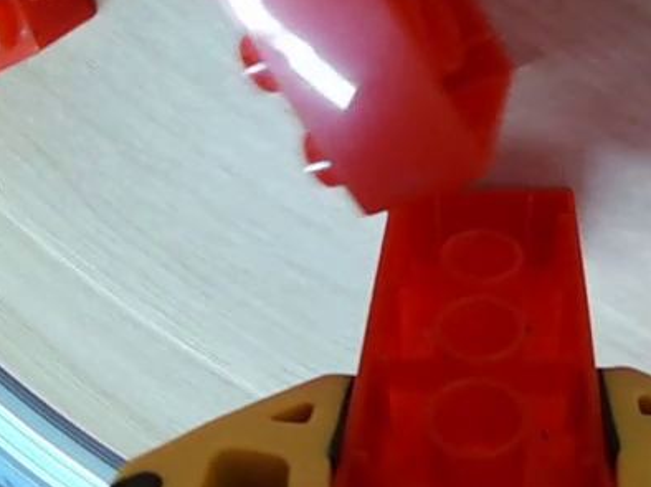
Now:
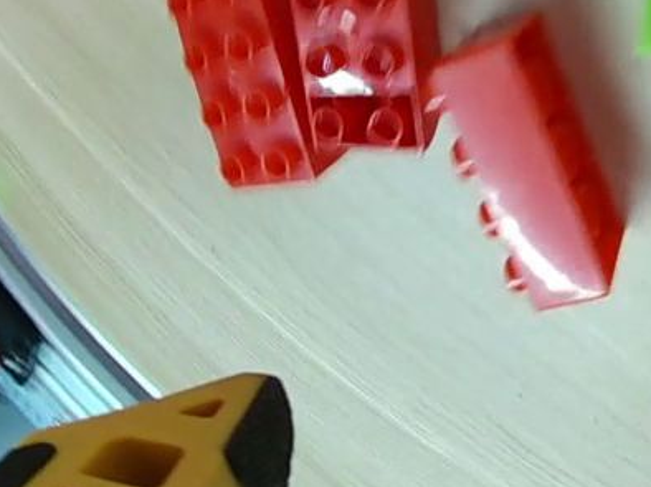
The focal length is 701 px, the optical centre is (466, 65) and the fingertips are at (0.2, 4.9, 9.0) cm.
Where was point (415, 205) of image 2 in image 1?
[191, 73]
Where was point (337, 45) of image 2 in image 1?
out of view
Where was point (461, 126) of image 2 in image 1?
out of view
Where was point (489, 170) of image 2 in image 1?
out of view
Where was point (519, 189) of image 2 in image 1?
out of view
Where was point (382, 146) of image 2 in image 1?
out of view
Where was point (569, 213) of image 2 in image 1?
[381, 26]
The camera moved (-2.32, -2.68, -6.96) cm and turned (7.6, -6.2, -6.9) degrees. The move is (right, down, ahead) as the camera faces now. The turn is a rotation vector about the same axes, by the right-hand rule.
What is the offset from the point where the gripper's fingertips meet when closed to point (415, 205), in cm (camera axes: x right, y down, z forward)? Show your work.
Match in image 1: (191, 73)
Lens distortion: small
Corrected for the turn = (191, 73) rotated by (-7.6, 6.2, 6.9) degrees = (269, 137)
Parallax in x = 269 - 415 = -146 px
Pixels from centre = 269 - 466 = -197 px
Depth = (focal length × move right - pixels from centre × move ahead) / parallax = (701 × (-2.32) - (-197) × (-6.96)) / (-146) = (-1626.32 - 1371.12) / (-146) = -2997.44 / (-146) = 20.5 cm
Right of the camera = (x - centre x) × depth / focal length = (415 - 466) × 20.5 / 701 = -1.5 cm
Down from the camera = (y - centre y) × depth / focal length = (205 - 65) × 20.5 / 701 = 4.1 cm
Offset = (right, down, depth) - fingertips = (-1.5, 4.1, 20.5) - (0.2, 4.9, 9.0) = (-1.7, -0.8, 11.5) cm
Would closing now pinch that exact spot? no
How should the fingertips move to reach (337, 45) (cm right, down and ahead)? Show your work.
Match in image 1: out of view, so can't triangulate
Estimated depth ≈ 16.7 cm
Right of the camera = (x - centre x) × depth / focal length = (337 - 466) × 16.7 / 701 = -3.1 cm
Down from the camera = (y - centre y) × depth / focal length = (45 - 65) × 16.7 / 701 = -0.5 cm
Offset = (right, down, depth) - fingertips = (-3.1, -0.5, 16.7) - (0.2, 4.9, 9.0) = (-3.3, -5.4, 7.7) cm
Would closing now pinch that exact spot? no
